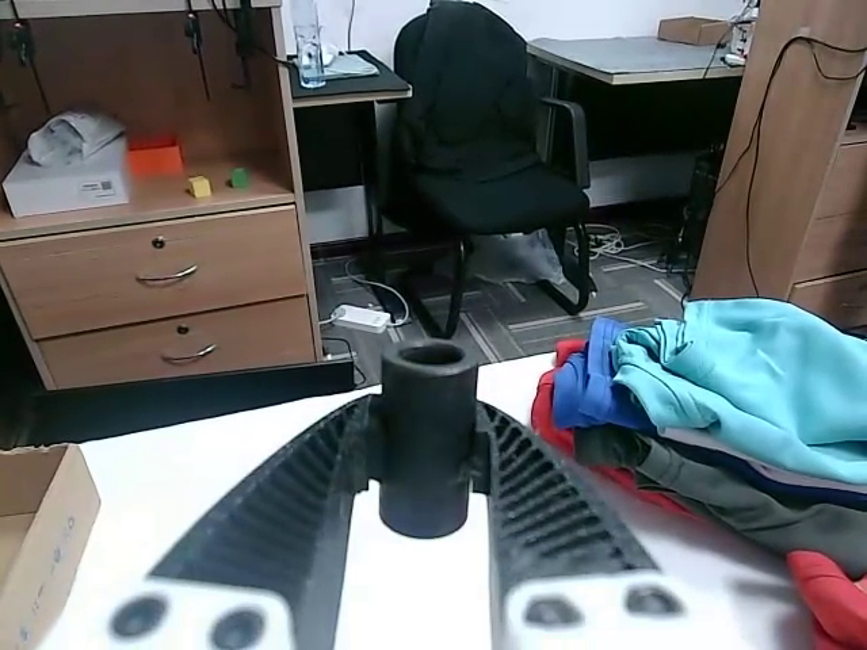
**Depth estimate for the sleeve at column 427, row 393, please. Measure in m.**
That's 0.117 meters.

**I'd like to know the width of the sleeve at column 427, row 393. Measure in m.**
I'd estimate 0.019 meters.

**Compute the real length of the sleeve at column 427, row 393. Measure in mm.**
It's about 42 millimeters long.

